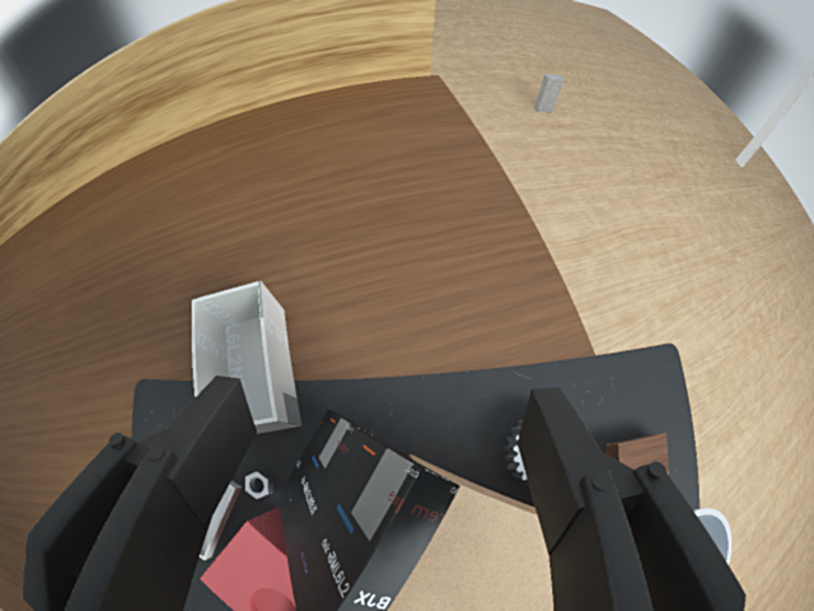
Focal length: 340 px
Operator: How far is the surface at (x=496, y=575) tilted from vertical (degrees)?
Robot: 90
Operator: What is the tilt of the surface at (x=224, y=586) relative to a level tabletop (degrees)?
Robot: 0
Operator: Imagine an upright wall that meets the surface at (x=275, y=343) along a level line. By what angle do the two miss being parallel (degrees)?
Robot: 0
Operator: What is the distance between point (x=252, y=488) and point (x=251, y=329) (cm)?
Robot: 11
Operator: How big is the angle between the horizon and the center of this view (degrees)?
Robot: 67
